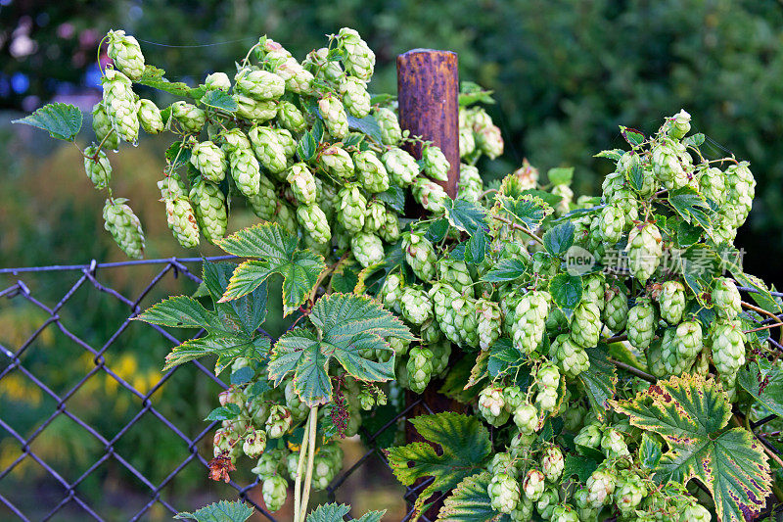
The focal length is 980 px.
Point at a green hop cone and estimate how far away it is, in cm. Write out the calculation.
Position in the image: (120, 105)
Endpoints: (111, 69), (131, 142)
Size in the image = sqrt((131 - 111)^2 + (142 - 69)^2) = 76 px
Real size ≈ 4.6 cm
Distance = focal length * real size / size in the image = 980 * 4.6 / 76 = 59.3 cm
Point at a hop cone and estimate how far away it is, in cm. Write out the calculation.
Position in the image: (209, 209)
Endpoints: (200, 178), (217, 239)
Size in the image = sqrt((217 - 200)^2 + (239 - 178)^2) = 63 px
Real size ≈ 4.0 cm
Distance = focal length * real size / size in the image = 980 * 4.0 / 63 = 62.2 cm
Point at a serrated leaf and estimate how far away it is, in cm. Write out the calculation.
Position in the image: (704, 443)
Endpoints: (651, 386), (762, 507)
Size in the image = sqrt((762 - 651)^2 + (507 - 386)^2) = 164 px
Real size ≈ 10.0 cm
Distance = focal length * real size / size in the image = 980 * 10.0 / 164 = 59.8 cm
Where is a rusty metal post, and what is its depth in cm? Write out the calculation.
Position in the image: (437, 127)
Endpoints: (429, 49), (433, 519)
Size in the image = sqrt((433 - 429)^2 + (519 - 49)^2) = 470 px
Real size ≈ 33.5 cm
Distance = focal length * real size / size in the image = 980 * 33.5 / 470 = 69.9 cm
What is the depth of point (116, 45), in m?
0.60
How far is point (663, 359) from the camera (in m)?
0.60
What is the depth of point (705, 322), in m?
0.59
